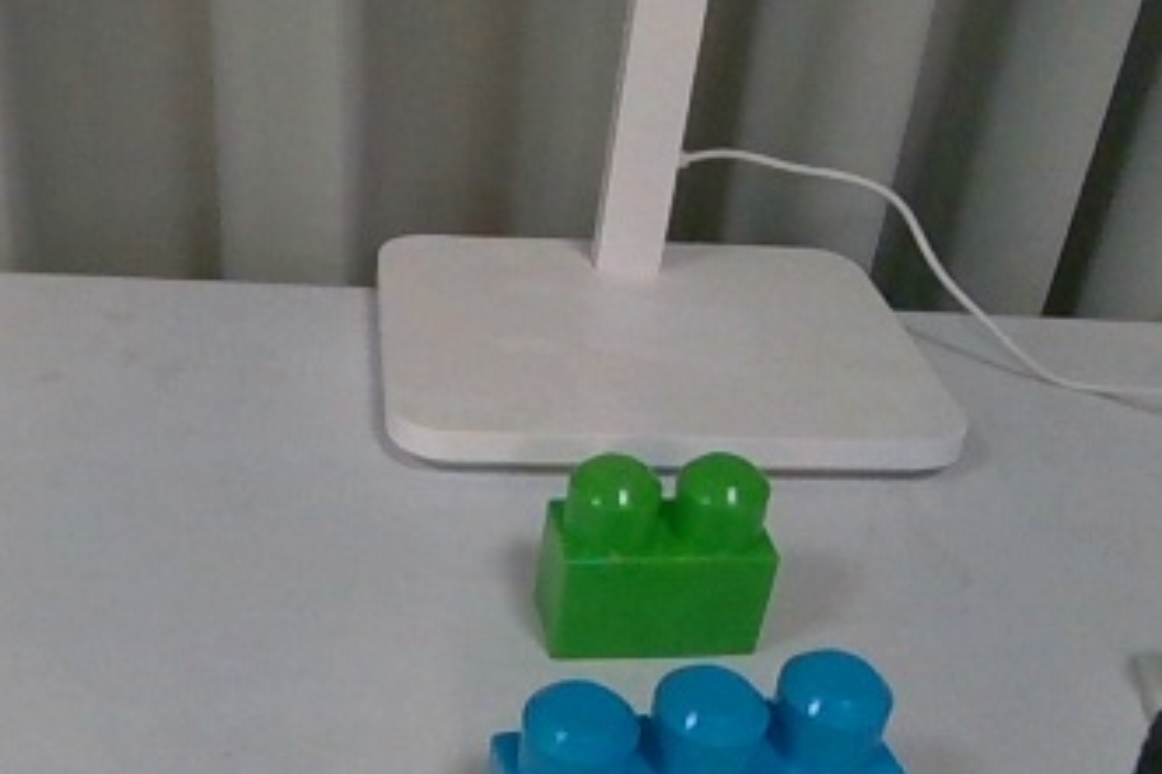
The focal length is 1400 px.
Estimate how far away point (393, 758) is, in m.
0.38
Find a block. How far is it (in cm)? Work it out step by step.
Pixel: (645, 572)
Edges: (540, 555), (778, 555)
Apparent size = 778 - 540 = 238 px
True size: about 6.9 cm
Distance from the camera = focal length * true size / apparent size = 1400 * 6.9 / 238 = 40.6 cm
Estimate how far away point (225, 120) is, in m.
0.65
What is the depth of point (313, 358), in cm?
57.5
